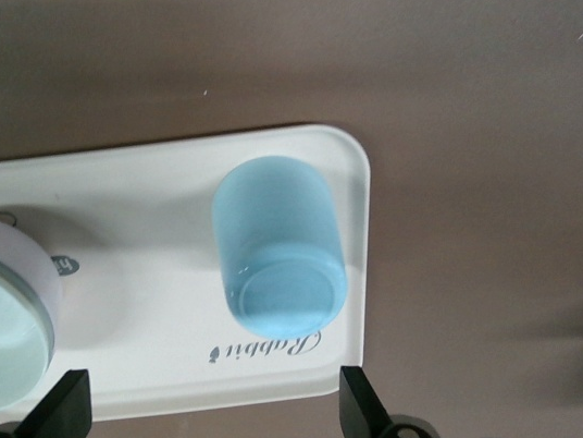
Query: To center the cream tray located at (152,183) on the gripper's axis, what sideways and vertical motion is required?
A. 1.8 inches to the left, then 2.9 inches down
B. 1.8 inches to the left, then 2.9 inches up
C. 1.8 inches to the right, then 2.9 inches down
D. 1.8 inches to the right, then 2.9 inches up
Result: B. 1.8 inches to the left, then 2.9 inches up
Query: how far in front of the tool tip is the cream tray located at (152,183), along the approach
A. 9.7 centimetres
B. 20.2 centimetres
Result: A. 9.7 centimetres
